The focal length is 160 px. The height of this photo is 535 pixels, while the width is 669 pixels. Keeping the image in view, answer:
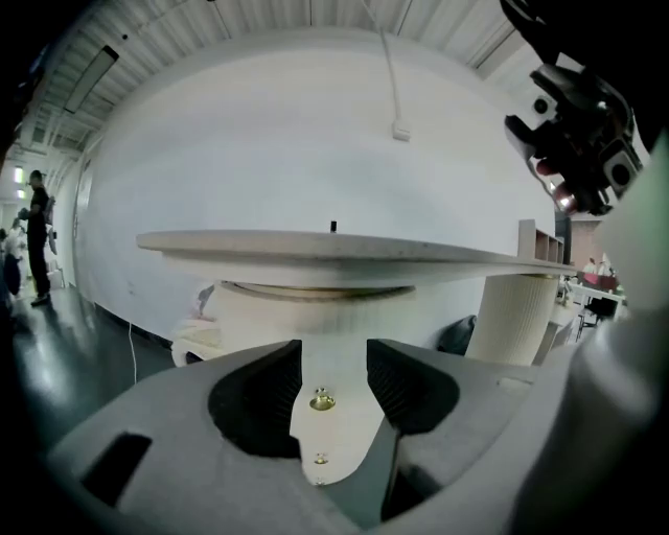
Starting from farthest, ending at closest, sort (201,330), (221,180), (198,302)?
(221,180)
(198,302)
(201,330)

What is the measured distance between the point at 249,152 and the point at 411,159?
78.2cm

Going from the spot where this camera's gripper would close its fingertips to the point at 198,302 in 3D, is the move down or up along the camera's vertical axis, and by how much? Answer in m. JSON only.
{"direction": "down", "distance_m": 0.100}

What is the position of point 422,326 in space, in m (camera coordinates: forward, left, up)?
(0.739, -0.468, -0.324)

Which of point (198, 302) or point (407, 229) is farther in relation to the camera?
point (407, 229)

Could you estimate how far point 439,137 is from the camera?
24.99 inches

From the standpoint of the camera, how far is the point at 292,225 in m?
0.655

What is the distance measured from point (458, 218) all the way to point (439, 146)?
16.22 inches

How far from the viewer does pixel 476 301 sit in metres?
0.742

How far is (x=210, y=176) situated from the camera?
60.1cm

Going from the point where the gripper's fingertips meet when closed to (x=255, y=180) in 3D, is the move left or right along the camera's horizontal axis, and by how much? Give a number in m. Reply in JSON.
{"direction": "left", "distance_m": 0.364}

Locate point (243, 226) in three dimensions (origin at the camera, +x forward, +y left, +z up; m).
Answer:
(0.645, 0.412, 0.177)

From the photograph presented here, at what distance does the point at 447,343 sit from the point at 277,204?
1.099 meters

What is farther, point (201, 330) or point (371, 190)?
point (371, 190)

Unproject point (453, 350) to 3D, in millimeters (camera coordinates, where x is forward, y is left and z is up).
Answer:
(639, -611, -440)

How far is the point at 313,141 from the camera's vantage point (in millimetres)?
612

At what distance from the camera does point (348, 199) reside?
0.654 metres

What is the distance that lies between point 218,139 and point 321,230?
0.745 m

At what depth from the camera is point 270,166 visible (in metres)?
0.617

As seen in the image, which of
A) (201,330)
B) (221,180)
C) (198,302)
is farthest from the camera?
(221,180)

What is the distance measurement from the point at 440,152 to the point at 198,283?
138.2 centimetres

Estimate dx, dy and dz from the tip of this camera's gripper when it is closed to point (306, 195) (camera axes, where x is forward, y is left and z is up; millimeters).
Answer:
(533, 126, 354)

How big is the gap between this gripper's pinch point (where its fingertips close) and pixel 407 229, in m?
0.697

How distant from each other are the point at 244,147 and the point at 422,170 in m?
0.881

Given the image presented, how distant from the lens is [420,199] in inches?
26.38

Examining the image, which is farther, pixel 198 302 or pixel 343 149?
pixel 343 149

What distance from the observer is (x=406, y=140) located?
0.627 meters
